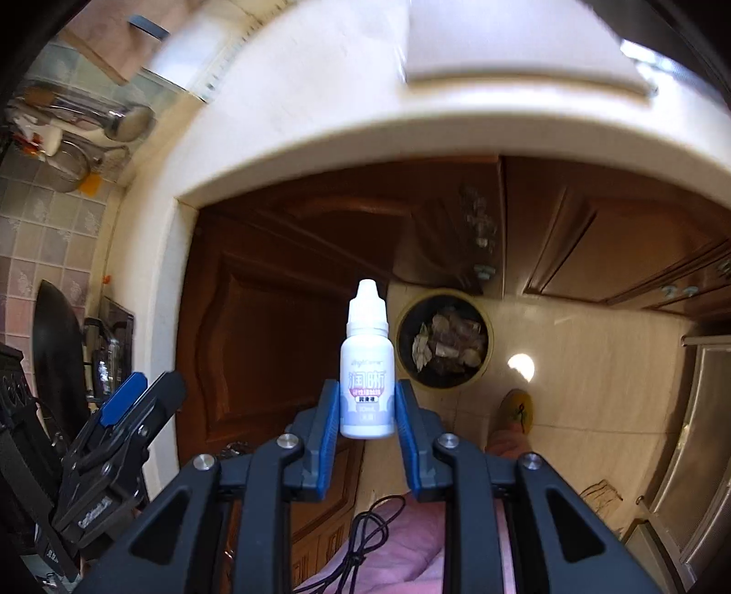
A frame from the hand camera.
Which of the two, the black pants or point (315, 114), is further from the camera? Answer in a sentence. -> This photo doesn't show any black pants.
Where along the depth axis is the small white dropper bottle, counting from the camera? A rough figure will do. Tell me briefly. -> Close to 12 cm.
How far away from the viewer does point (474, 333) sit? A rough figure will do. Answer in a sentence. -> The depth is 69 cm.
